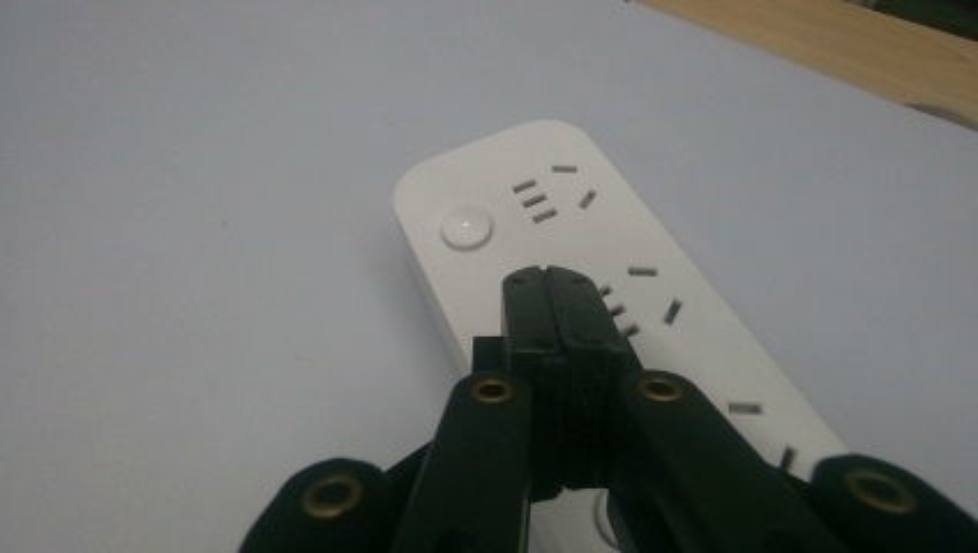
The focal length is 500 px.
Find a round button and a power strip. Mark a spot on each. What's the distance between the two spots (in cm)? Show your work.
Round button: pixel (467, 224), depth: about 14.7 cm
Power strip: pixel (520, 201), depth: about 15.2 cm
Difference in the image plane: about 1.8 cm
Depth difference = 15.2 - 14.7 = 0.5 cm
Distance = sqrt(difference in the image plane^2 + depth difference^2) = sqrt(1.8^2 + 0.5^2) = 1.9 cm
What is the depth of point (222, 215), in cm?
19.7
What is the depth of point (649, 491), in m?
0.061
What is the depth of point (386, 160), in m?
0.209
